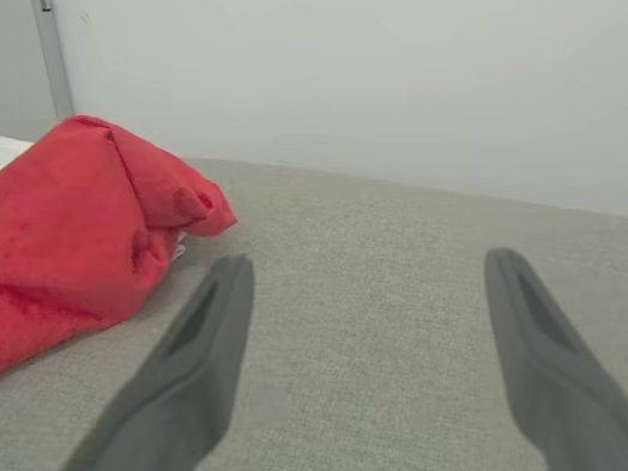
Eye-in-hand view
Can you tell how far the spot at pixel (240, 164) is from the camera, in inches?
22 inches.

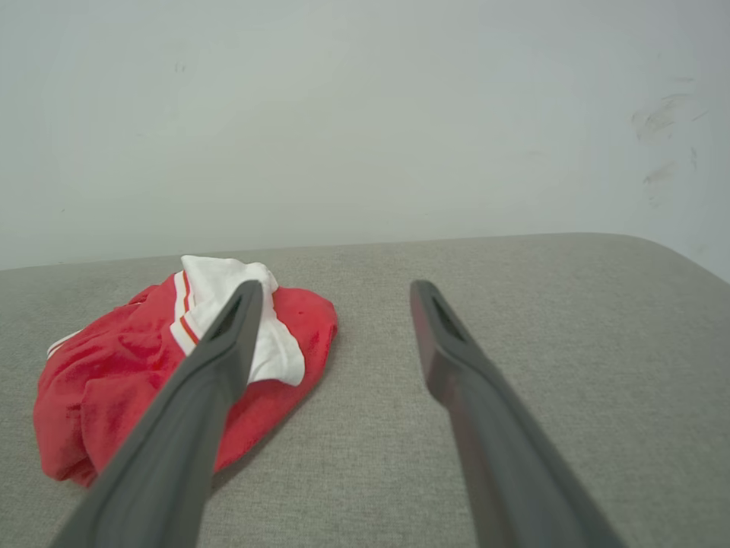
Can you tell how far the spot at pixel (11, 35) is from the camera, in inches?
21 inches.

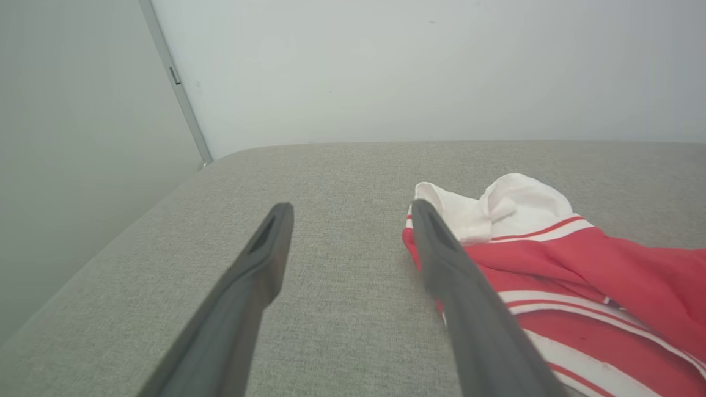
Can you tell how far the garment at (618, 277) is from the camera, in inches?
7 inches.

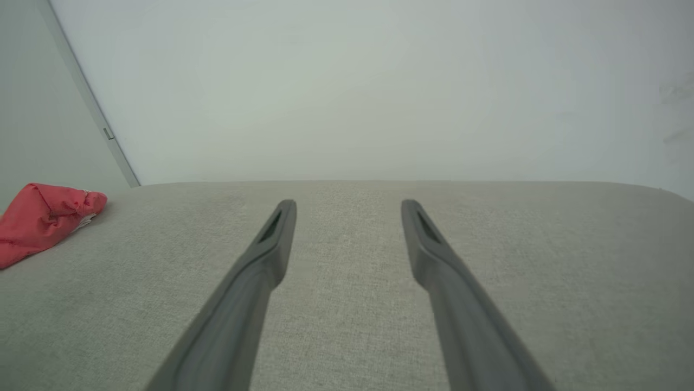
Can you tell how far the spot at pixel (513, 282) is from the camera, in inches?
10 inches.

